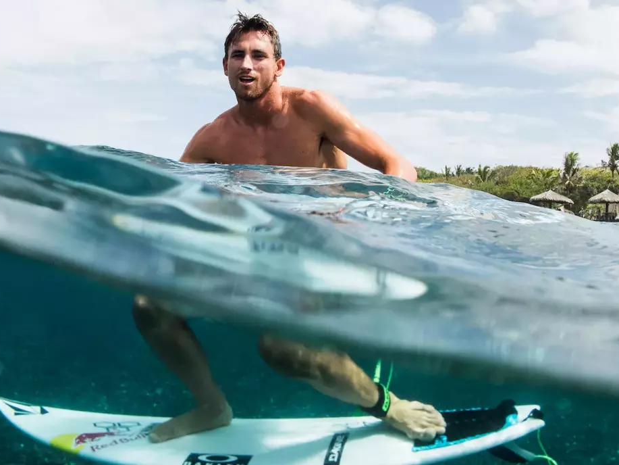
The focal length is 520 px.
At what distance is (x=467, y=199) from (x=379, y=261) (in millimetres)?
2053

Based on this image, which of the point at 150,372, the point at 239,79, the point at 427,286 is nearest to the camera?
the point at 427,286

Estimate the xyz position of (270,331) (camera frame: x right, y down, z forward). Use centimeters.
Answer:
(-17, 44, 232)

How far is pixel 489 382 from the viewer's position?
2.56 meters

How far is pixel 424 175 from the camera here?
76176 millimetres

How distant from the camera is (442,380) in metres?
2.74

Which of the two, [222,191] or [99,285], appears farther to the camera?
[99,285]

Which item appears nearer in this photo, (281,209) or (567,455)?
(281,209)

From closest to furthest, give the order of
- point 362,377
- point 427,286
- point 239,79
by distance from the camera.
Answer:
point 427,286 < point 362,377 < point 239,79

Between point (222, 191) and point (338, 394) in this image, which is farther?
point (338, 394)

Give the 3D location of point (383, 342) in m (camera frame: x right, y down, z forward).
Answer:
(0.29, 0.43, 2.04)

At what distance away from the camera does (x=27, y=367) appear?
426cm

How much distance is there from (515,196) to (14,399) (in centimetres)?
5053

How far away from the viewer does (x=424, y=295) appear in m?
1.97

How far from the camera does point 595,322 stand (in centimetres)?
189

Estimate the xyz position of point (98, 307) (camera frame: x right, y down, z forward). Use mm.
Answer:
(-1350, 481, 3402)

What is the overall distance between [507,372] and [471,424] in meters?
0.99

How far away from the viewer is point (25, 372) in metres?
4.18

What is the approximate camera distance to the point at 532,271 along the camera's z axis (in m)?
2.35

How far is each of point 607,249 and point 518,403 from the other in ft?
3.38

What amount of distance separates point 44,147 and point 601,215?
45.8 meters

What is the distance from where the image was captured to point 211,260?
2.00 metres

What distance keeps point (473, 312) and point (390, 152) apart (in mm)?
1832
